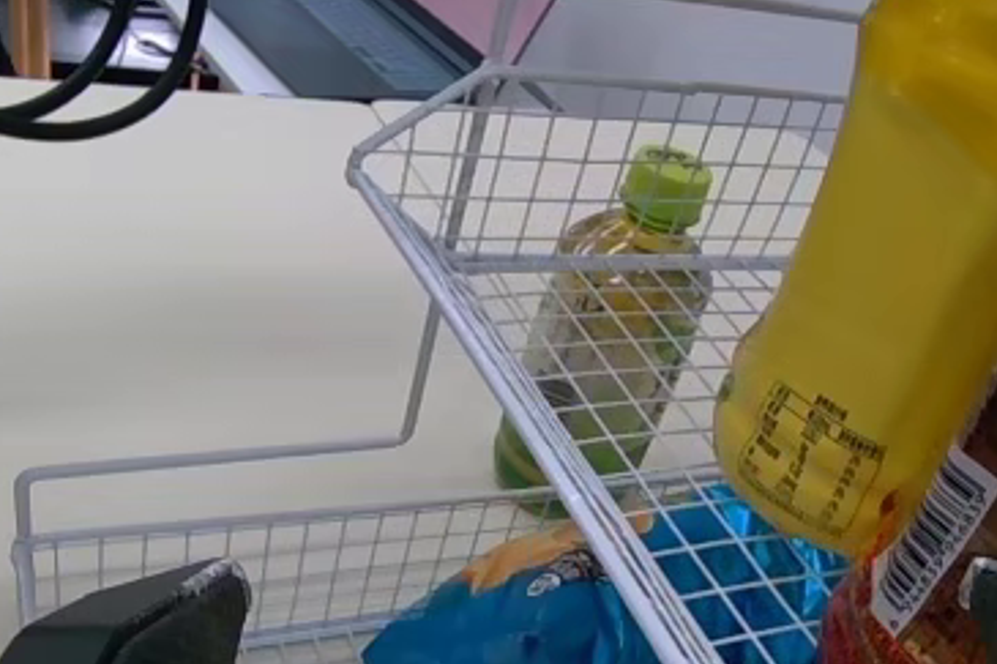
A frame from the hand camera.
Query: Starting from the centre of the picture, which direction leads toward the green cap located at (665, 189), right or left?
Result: right
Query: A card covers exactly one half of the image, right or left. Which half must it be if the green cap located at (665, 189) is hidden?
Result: right
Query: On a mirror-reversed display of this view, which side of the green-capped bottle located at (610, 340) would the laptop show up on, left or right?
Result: right
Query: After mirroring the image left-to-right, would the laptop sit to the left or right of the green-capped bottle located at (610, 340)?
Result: right
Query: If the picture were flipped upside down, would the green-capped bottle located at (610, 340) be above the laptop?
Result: yes
